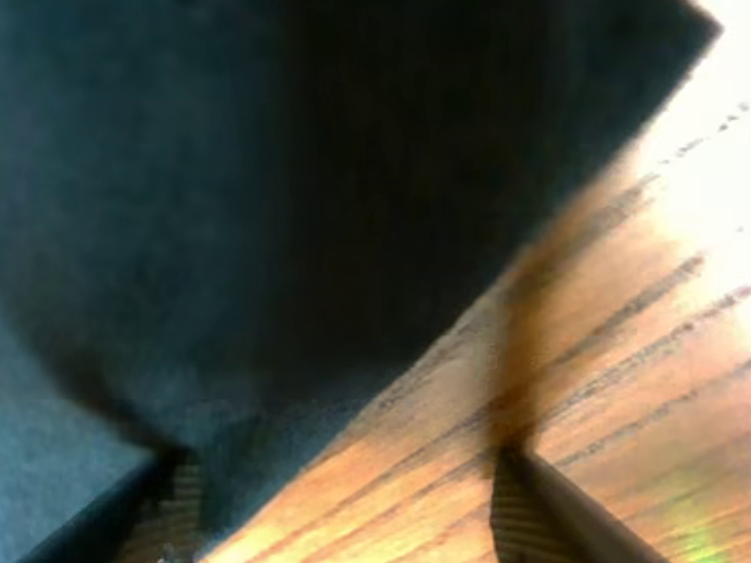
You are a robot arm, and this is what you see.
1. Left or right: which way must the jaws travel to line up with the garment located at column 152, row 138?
Left.
